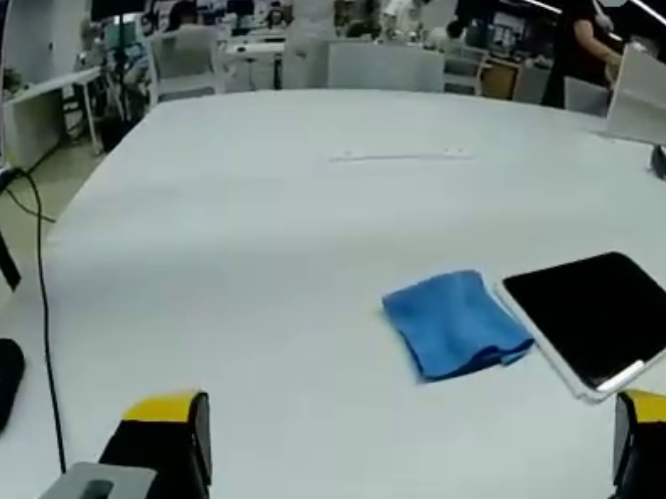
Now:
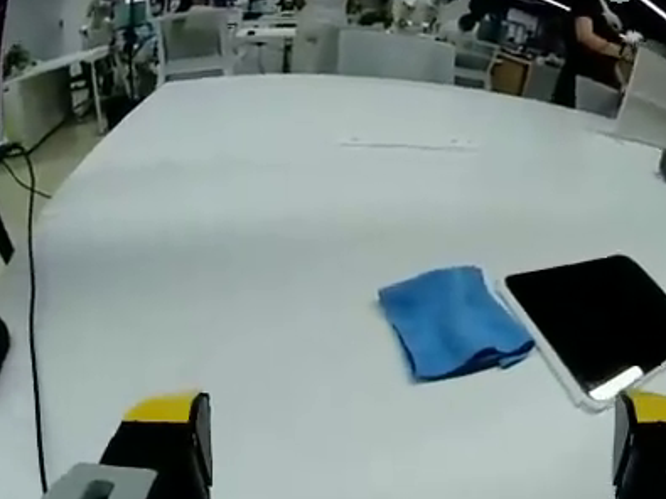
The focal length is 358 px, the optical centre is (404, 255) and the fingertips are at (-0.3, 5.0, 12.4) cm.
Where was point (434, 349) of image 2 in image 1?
[438, 351]
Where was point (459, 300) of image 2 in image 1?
[460, 303]
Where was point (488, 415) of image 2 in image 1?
[492, 410]
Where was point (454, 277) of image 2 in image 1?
[454, 281]
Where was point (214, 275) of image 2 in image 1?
[220, 291]
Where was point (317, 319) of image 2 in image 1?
[324, 328]
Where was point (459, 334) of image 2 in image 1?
[461, 335]
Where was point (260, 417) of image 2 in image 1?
[269, 423]
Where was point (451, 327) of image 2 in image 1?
[453, 329]
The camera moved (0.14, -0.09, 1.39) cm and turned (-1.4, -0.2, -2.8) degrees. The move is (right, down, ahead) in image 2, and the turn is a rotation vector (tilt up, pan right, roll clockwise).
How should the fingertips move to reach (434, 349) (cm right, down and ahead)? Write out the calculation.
In image 1: (438, 351)
Lens distortion: small
With the camera's turn undone = (438, 351) rotated by (1.4, 0.2, 2.8) degrees = (435, 343)
Disparity in y = 343 - 349 = -6 px, too small to triangulate
Depth ≈ 27.0 cm
Right of the camera ≈ 2.3 cm
Down from the camera ≈ 7.3 cm
Offset = (right, down, depth) - fingertips = (2.3, 7.3, 27.0) - (-0.3, 5.0, 12.4) = (2.6, 2.3, 14.6) cm
Between the fingers? no
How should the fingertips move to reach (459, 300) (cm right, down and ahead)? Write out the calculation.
In image 1: (460, 303)
Lens distortion: small
With the camera's turn undone = (460, 303) rotated by (1.4, 0.2, 2.8) degrees = (459, 297)
Disparity in y = 297 - 300 = -3 px, too small to triangulate
Depth ≈ 30.2 cm
Right of the camera = (x - centre x) × depth / focal length = (459 - 404) × 30.2 / 358 = 4.6 cm
Down from the camera = (y - centre y) × depth / focal length = (300 - 255) × 30.2 / 358 = 3.8 cm
Offset = (right, down, depth) - fingertips = (4.6, 3.8, 30.2) - (-0.3, 5.0, 12.4) = (4.9, -1.2, 17.8) cm
Between the fingers? no
